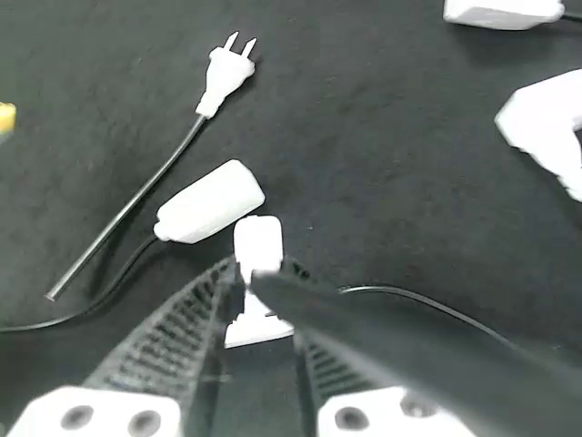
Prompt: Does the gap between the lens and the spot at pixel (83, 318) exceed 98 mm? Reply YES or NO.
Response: YES

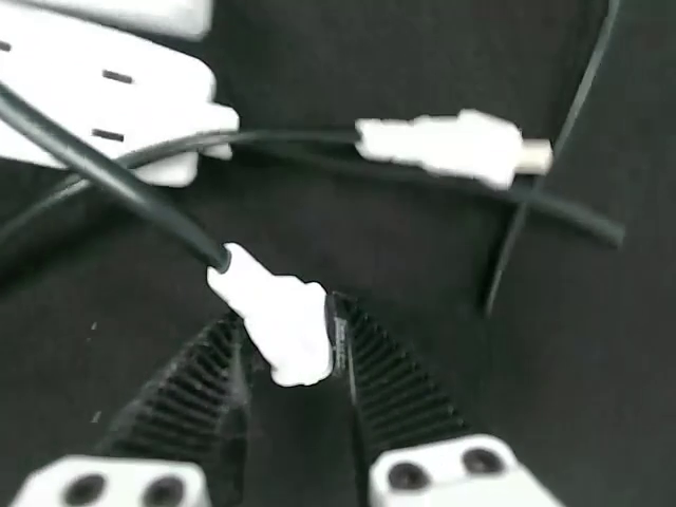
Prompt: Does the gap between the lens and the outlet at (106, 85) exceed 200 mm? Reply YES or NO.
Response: NO

